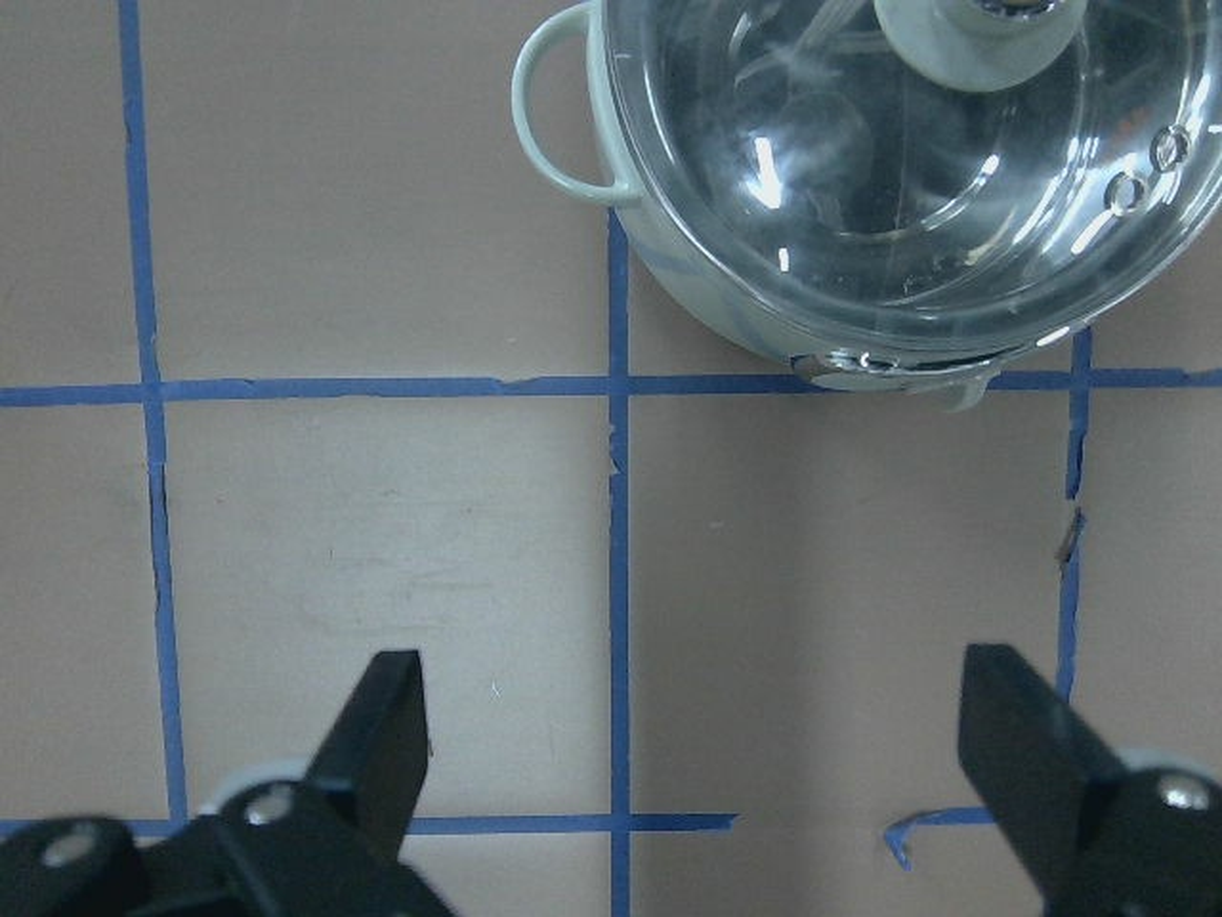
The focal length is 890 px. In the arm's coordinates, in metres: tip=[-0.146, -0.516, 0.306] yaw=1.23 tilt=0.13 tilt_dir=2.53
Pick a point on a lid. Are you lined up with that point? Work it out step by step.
Lid: pixel (902, 199)
Spot straight below the gripper: (644, 486)
Gap right in the picture: about 0.107 m
Gap up in the picture: about 0.126 m
Picture right, in the arm's axes = (cos(yaw), sin(yaw)) = (cos(1.23), sin(1.23)) = (0.334, 0.942)
Picture up, in the arm's axes = (-sin(yaw), cos(yaw)) = (-0.942, 0.334)
Move = gap right * picture right + gap up * picture up = 0.107 * (0.334, 0.942) + 0.126 * (-0.942, 0.334) = (-0.083, 0.143) m
Goal = tip + move = (-0.146, -0.516) + (-0.083, 0.143) = (-0.229, -0.373) m
Length of the move = sqrt((-0.083)^2 + 0.143^2) = 0.165 m
Lined up (within 0.02 m)? 0.165 >= 0.02, so no
